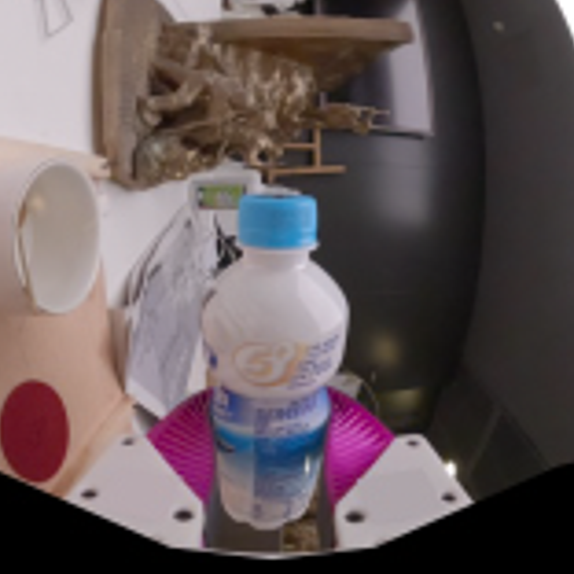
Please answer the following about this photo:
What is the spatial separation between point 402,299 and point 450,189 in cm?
101.3

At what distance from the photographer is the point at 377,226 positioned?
93.84 inches

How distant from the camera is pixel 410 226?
2.396 meters

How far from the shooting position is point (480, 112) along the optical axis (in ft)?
6.915

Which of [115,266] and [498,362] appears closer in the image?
[115,266]

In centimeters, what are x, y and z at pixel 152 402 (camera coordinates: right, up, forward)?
(-17.5, -15.6, 38.0)

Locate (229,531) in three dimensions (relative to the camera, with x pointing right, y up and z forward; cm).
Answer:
(-9.5, -44.0, 43.8)

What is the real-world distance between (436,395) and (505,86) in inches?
122.00

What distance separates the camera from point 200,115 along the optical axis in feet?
1.071

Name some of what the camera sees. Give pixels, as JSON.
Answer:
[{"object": "cup", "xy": [23, 233]}]

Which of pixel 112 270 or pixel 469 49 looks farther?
pixel 469 49

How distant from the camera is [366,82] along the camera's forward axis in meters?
1.958

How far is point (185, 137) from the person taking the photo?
446mm

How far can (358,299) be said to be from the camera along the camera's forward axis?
2.566 meters

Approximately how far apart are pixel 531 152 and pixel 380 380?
237.1 cm

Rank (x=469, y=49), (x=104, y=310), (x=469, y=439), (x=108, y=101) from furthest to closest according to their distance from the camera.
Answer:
1. (x=469, y=439)
2. (x=469, y=49)
3. (x=104, y=310)
4. (x=108, y=101)

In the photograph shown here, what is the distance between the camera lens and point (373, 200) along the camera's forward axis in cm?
231.9

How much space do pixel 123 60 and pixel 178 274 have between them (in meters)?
0.383
